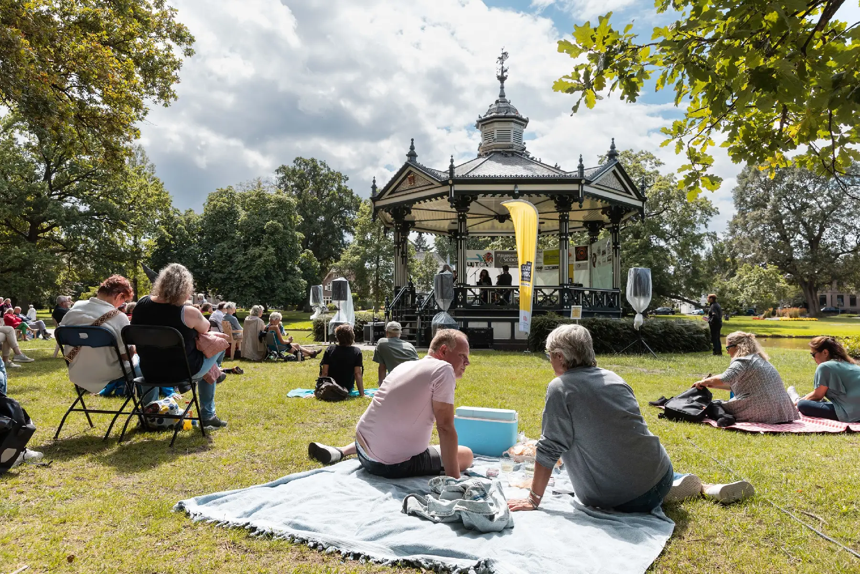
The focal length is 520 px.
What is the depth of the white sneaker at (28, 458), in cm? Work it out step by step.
Opposite edges: (13, 462), (42, 458)
True size across the view ~ 24.9 cm
Size in pixels = sqrt((42 - 13)**2 + (462 - 458)**2) = 29 px
Distance = focal length * true size / size in pixels = 520 * 24.9 / 29 = 446.5 cm
